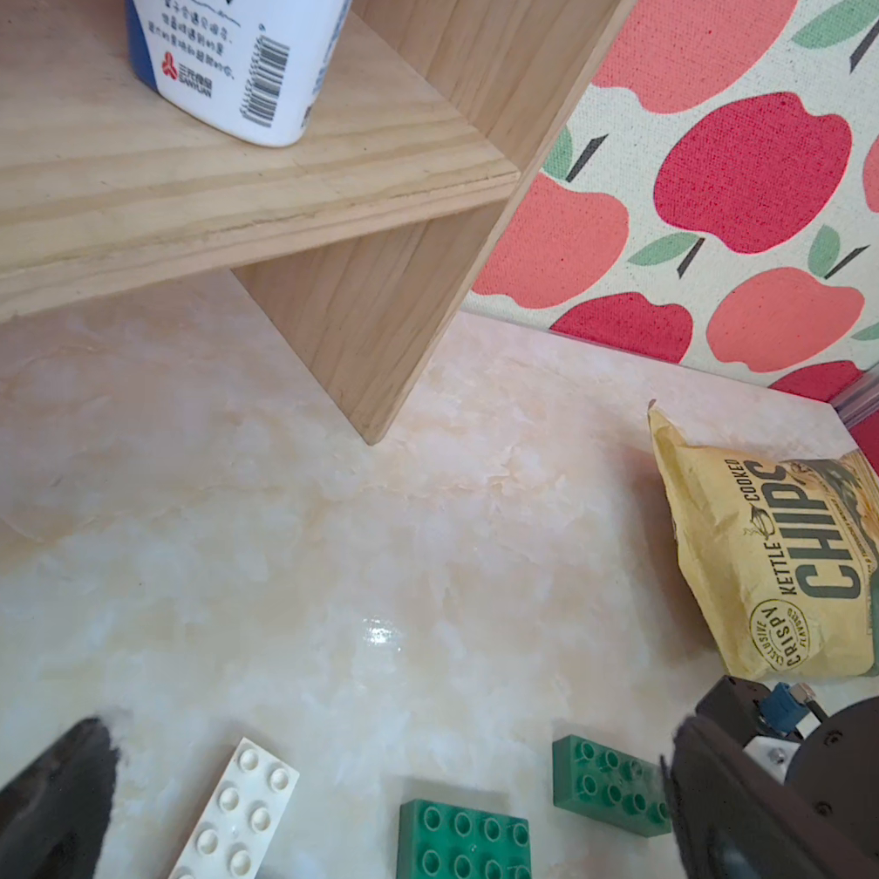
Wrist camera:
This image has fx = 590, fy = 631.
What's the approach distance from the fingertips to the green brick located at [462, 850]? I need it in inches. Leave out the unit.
3.9
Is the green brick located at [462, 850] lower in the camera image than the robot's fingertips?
yes
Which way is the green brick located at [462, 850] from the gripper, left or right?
right
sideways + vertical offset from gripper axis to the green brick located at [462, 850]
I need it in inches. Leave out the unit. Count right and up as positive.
[1.2, -8.4]
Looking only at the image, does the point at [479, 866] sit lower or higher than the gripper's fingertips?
lower
